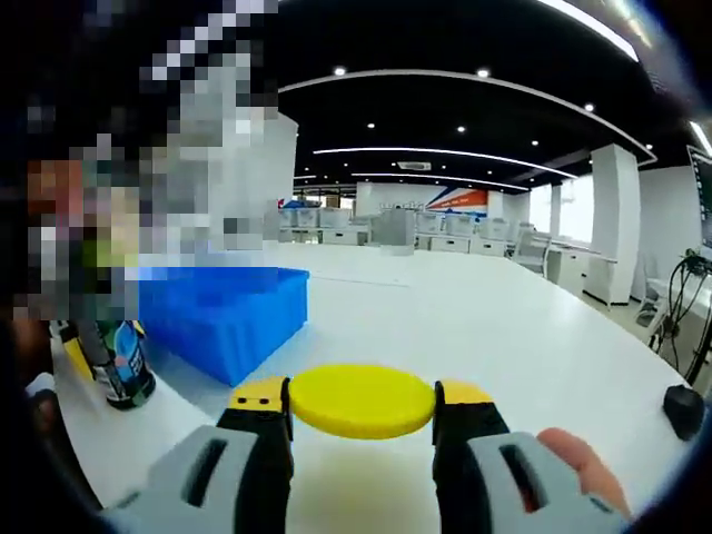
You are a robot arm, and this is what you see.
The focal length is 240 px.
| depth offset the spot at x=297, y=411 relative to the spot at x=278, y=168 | -2903 millimetres |
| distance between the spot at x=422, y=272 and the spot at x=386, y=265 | 114 millimetres |
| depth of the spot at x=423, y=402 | 86 millimetres |
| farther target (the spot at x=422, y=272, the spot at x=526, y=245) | The spot at x=526, y=245 |
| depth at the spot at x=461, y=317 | 348 millimetres |
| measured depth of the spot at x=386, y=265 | 702 millimetres |
